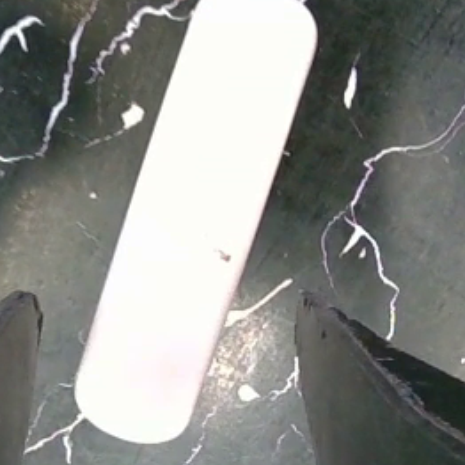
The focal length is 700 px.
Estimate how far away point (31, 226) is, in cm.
20.7
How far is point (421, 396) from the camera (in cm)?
8.9
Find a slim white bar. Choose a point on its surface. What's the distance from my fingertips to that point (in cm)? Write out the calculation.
Where the fingertips would meet: pixel (169, 316), depth ≈ 14.9 cm
Slim white bar: pixel (247, 50), depth ≈ 14.8 cm
Ahead = object depth - fingertip depth = 14.8 - 14.9 = -0.1 cm
Right of the fingertips ≈ 1.7 cm
Down from the fingertips ≈ -5.7 cm
Total distance = √(ahead² + right² + down²) = √((-0.1)² + 1.7² + (-5.7)²) = 5.9 cm
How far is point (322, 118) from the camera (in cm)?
18.8
